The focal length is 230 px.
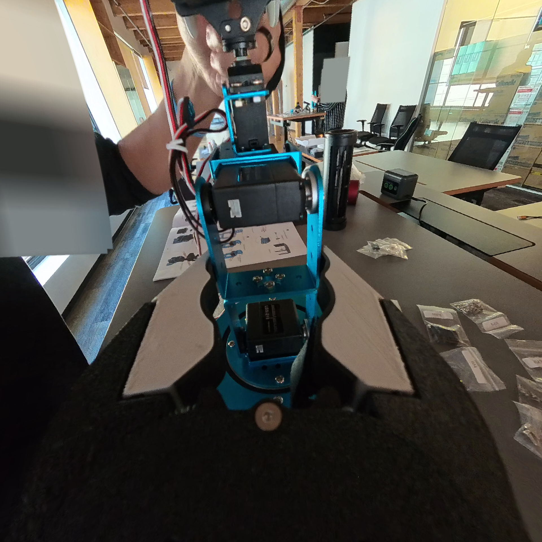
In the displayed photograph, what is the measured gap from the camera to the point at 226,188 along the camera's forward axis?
3.80 inches

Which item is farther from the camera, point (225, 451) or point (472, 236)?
point (472, 236)

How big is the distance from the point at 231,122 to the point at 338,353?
0.151 m

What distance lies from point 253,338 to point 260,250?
0.304 metres

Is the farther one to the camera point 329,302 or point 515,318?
point 515,318

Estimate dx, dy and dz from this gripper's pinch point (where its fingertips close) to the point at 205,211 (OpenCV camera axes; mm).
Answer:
(-28, -11, -51)

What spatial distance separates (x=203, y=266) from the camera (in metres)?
0.111

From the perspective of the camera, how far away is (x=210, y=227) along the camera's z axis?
0.110 metres

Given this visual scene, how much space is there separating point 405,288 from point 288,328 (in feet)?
0.809

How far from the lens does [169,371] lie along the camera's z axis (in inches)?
2.56

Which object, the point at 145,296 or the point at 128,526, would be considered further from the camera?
the point at 145,296

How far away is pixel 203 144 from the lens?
826mm

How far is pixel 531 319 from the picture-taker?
10.56 inches

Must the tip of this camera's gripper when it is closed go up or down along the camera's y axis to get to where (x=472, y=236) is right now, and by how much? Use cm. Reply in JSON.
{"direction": "up", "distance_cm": 4.9}

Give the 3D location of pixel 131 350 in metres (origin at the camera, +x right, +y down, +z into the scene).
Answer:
(-0.044, 0.025, 0.071)

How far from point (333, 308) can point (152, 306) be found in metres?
0.070

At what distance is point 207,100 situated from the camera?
272 millimetres

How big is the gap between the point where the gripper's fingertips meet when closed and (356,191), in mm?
482

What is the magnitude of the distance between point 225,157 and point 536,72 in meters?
4.930

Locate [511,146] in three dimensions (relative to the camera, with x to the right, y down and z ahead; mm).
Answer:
(3366, -1743, 3188)

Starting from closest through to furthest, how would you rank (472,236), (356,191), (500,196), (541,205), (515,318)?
(515,318), (472,236), (356,191), (541,205), (500,196)

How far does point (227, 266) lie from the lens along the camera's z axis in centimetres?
41.5

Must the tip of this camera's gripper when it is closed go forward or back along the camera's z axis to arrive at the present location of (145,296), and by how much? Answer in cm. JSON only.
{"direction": "forward", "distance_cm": 21.3}

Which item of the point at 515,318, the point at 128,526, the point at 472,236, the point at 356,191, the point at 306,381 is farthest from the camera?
the point at 356,191

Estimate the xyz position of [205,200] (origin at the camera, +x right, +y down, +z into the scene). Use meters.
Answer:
(-0.029, -0.031, 0.100)

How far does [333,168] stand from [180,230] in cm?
36.6

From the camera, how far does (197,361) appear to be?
0.221 feet
